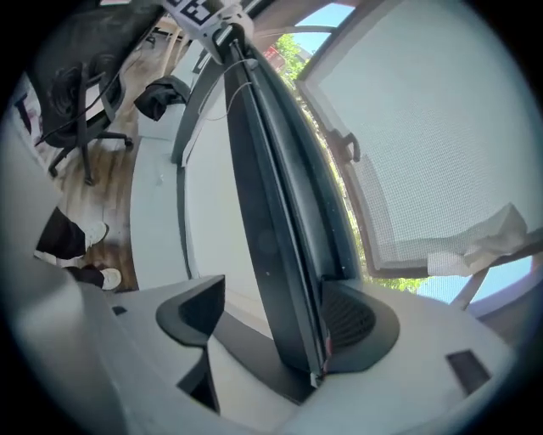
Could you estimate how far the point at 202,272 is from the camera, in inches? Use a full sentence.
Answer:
The depth of the point at 202,272 is 25.2 inches.
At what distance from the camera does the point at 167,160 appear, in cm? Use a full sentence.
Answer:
The z-distance from the camera to the point at 167,160 is 74.3 centimeters.
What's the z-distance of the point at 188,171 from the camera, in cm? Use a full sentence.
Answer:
From the lens, the point at 188,171 is about 76.1 centimeters away.
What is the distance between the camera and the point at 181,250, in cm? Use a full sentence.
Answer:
In camera coordinates, the point at 181,250 has a depth of 67.9 centimeters.
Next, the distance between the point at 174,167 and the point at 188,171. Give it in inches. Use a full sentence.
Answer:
The real-world distance between the point at 174,167 and the point at 188,171 is approximately 5.6 inches.
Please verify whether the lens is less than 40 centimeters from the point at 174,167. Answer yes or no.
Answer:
no
